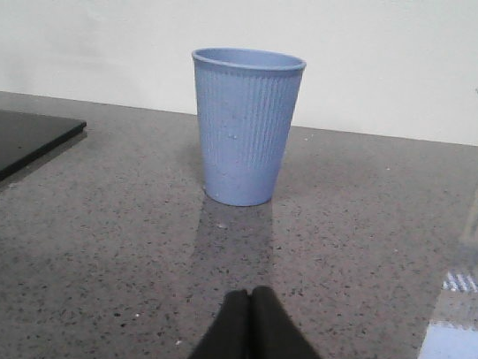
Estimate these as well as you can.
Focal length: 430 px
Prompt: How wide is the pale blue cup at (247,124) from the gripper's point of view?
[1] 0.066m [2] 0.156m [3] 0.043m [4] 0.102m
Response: 1

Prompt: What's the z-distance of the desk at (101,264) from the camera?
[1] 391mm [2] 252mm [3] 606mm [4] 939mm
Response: 2

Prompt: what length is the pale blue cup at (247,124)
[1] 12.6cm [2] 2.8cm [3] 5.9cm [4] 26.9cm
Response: 1

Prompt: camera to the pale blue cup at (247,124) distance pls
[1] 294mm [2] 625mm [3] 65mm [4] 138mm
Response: 1

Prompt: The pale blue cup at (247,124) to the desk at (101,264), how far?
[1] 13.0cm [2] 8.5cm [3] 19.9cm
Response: 1

